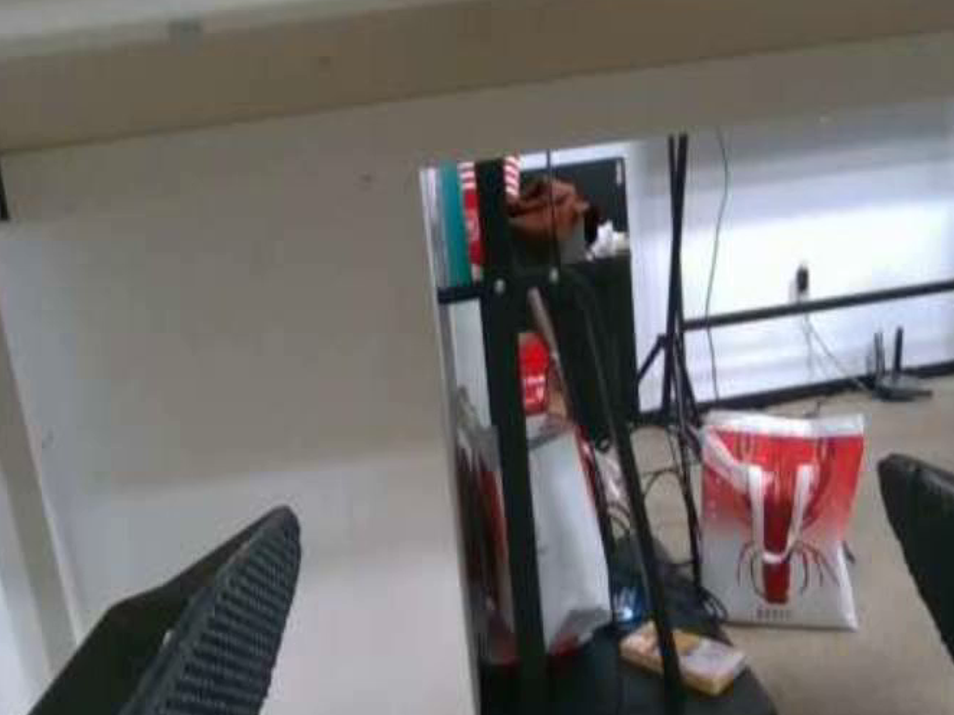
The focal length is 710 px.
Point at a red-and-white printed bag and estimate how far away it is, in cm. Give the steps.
Pixel: (778, 474)
Edge pixels: (702, 516), (846, 522)
Apparent span = sqrt((846 - 702)^2 + (522 - 516)^2) = 144 px
Actual span ≈ 26.7 cm
Depth = focal length * actual span / apparent span = 710 * 26.7 / 144 = 131.6 cm
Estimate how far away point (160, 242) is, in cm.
78.6
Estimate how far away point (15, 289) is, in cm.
78.1
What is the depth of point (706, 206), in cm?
298.7
